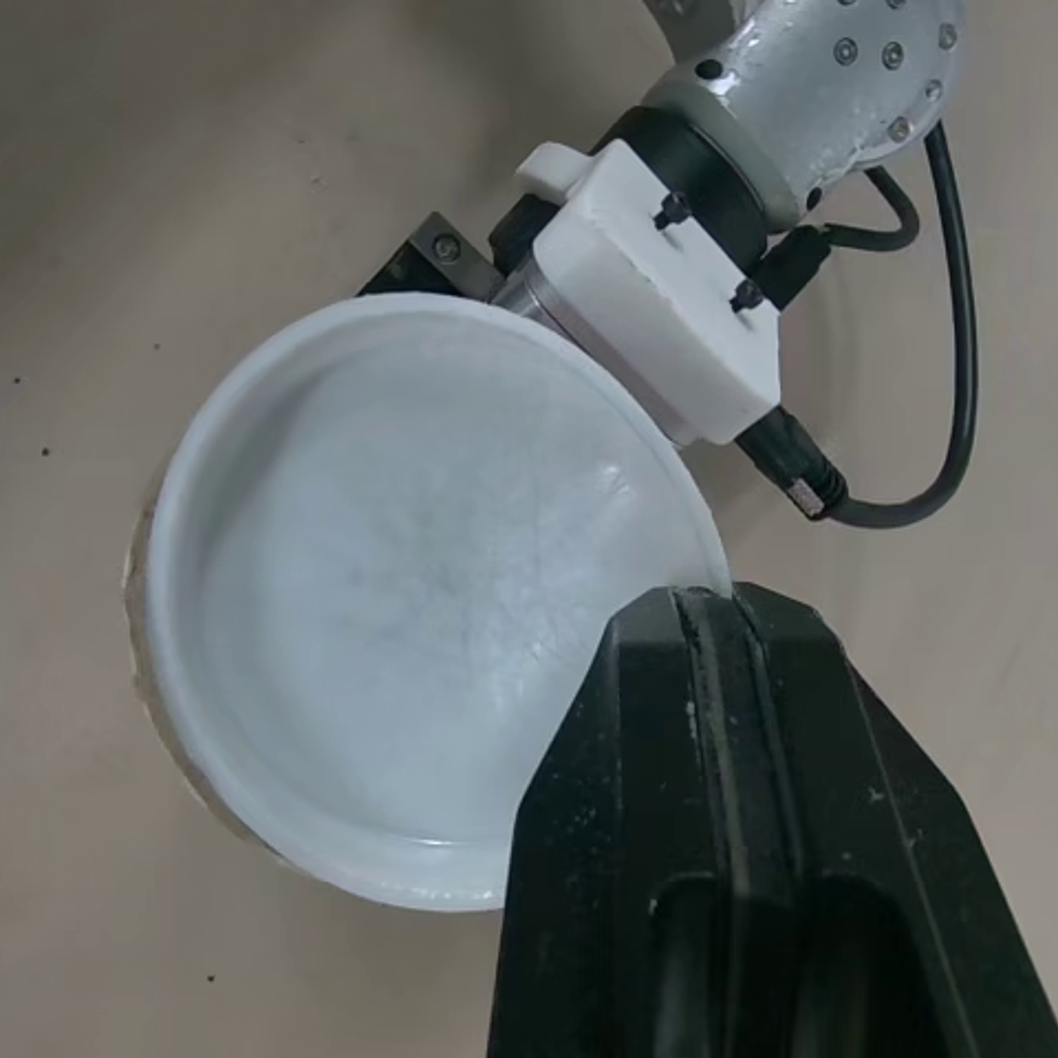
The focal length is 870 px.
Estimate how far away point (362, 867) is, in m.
0.092
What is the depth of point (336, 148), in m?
0.235
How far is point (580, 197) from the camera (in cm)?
12.6
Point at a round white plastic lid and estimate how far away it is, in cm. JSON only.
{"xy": [415, 505], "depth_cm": 10.2}
